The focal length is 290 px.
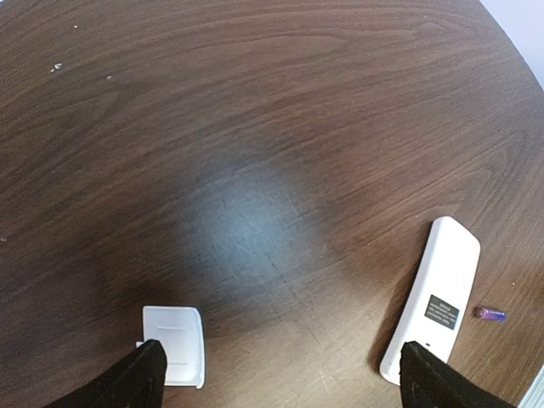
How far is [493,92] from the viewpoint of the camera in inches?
11.70

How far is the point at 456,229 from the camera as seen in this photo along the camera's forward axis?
0.199 m

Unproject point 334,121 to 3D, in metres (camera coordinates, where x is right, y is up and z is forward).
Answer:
(0.042, 0.070, 0.210)

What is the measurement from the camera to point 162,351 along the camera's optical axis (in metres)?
0.094

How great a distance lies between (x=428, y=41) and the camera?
278 mm

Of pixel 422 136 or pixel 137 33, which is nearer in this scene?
pixel 137 33

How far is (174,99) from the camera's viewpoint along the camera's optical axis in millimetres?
182

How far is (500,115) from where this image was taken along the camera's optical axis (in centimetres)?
28.8

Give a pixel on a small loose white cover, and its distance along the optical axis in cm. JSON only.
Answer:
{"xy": [174, 344], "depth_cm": 14.6}

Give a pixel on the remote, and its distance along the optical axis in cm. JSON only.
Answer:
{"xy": [433, 297], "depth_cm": 17.9}

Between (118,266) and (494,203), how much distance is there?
339mm

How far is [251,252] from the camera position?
6.82 inches

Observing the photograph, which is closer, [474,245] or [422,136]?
[474,245]

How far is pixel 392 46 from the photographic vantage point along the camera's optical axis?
9.99 inches

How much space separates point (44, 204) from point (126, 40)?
144mm

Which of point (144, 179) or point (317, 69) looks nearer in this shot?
point (144, 179)

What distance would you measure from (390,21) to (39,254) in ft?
1.310

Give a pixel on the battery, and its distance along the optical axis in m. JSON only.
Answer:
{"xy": [490, 314], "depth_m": 0.203}

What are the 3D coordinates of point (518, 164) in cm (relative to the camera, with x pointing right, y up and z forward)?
(30.9, 6.2, 27.6)

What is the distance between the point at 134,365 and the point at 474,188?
30.0 cm
